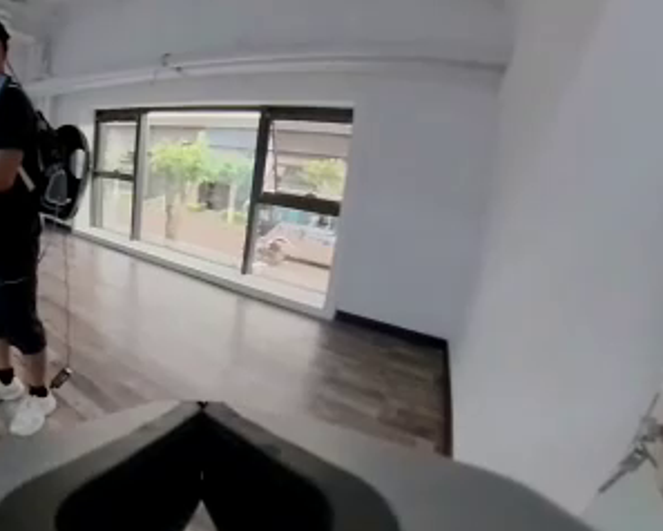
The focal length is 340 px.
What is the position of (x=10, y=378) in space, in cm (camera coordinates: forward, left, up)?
(99.8, 133.3, -55.6)

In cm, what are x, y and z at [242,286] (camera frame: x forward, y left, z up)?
(307.7, 81.1, -20.7)

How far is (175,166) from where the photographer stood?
3363mm

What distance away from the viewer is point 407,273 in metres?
2.74

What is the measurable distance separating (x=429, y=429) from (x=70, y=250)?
3724 mm

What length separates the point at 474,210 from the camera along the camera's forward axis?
2506 millimetres

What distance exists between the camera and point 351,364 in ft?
7.62

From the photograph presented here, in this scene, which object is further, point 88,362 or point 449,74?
point 449,74

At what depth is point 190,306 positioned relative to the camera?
255.5 centimetres

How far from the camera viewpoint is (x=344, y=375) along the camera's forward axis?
216.8 centimetres

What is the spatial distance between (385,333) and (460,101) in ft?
6.07

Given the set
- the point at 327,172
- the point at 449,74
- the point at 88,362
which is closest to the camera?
the point at 88,362

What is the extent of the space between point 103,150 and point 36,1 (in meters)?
2.23

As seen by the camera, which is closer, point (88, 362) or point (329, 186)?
point (88, 362)

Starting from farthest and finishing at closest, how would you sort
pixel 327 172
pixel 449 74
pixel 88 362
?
1. pixel 327 172
2. pixel 449 74
3. pixel 88 362

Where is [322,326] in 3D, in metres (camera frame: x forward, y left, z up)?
(2.786, 0.062, -0.492)

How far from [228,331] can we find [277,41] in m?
2.38

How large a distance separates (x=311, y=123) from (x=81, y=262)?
2673 mm

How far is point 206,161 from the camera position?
323.4 centimetres

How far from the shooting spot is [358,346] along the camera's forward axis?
101.90 inches

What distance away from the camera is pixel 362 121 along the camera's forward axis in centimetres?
259.9

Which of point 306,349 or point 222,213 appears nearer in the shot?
point 306,349

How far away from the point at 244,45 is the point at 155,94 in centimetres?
128.7
